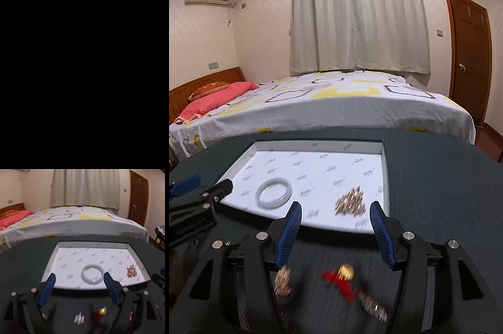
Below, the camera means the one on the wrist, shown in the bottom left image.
Q1. which of the bed @ (66, 226) and the white box tray @ (91, 245) does the camera see from farther away
A1. Between the white box tray @ (91, 245) and the bed @ (66, 226), the one that lies farther from the camera is the bed.

Q2. Could you estimate how far the point at (67, 258) is from the camera? Roughly is fine.
A2. The range from the camera to the point at (67, 258) is 28 cm.

Q3. i need the depth for the gold pearl brooch @ (131, 272)
Roughly is fine.
A3. Along the camera's viewing axis, the gold pearl brooch @ (131, 272) is 21 cm out.

Q4. From this vantage point, how far off is the point at (63, 252)? Roughly is fine.
A4. From the lens, the point at (63, 252) is about 31 cm away.

Q5. The point at (126, 248) or the point at (91, 284): which one is nearer the camera?
A5. Checking the point at (126, 248) against the point at (91, 284), the one with less depth is the point at (91, 284).

Q6. Give me the range from the camera to the point at (16, 271). Roughly is fine.
A6. Looking through the camera, the point at (16, 271) is about 21 cm away.

